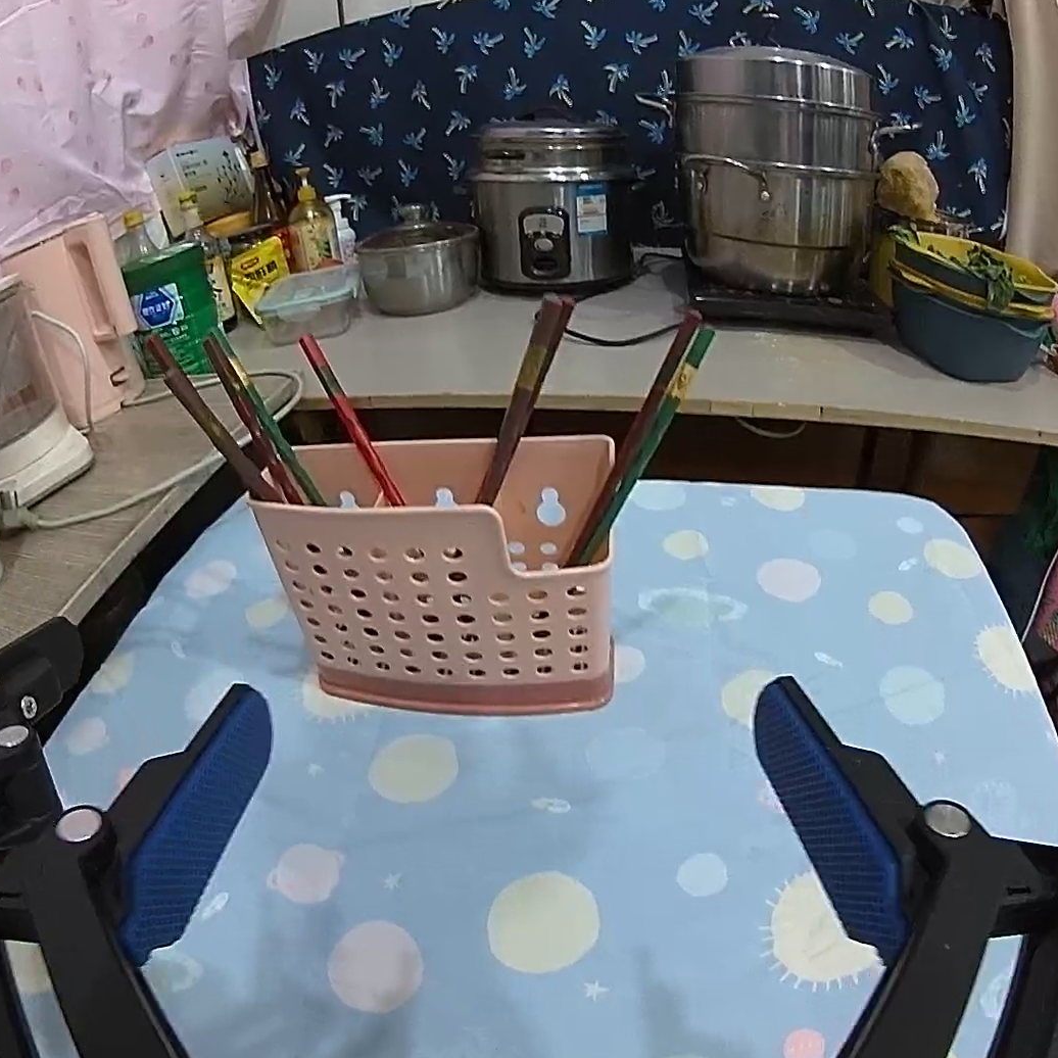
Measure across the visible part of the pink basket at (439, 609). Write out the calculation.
Actual span ≈ 15.9 cm
Edges: (432, 440), (438, 711)
Apparent span = √((438 - 432)² + (711 - 440)²) = 271 px
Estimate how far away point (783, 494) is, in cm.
50.8
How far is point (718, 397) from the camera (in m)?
0.600
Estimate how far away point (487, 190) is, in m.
0.824
